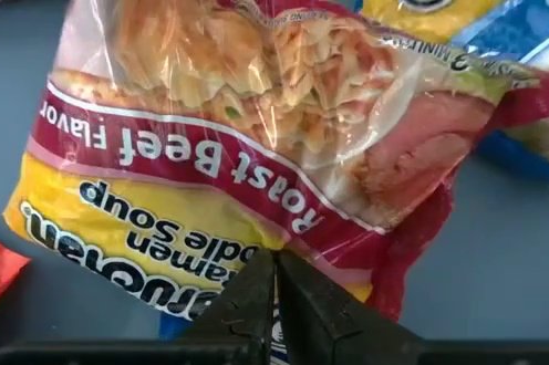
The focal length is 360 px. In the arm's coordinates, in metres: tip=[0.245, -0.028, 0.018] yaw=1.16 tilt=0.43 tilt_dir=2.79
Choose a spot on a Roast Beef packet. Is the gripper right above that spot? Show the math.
Roast Beef packet: at (250, 166)
Spot straight below the gripper: (271, 258)
Offset right in the image: about -0.007 m
Offset up in the image: about 0.026 m
Image right, in the arm's axes = (cos(yaw), sin(yaw)) = (cos(1.16), sin(1.16)) = (0.399, 0.917)
Image up, in the arm's axes = (-sin(yaw), cos(yaw)) = (-0.917, 0.399)
Move = offset right * image right + offset up * image up = -0.007 * (0.399, 0.917) + 0.026 * (-0.917, 0.399) = (-0.027, 0.004) m
Goal = tip + move = (0.245, -0.028) + (-0.027, 0.004) = (0.218, -0.024) m
Distance to move = sqrt((-0.027)^2 + 0.004^2) = 0.027 m
Lined up (within 0.02 m)? 0.027 >= 0.02, so no
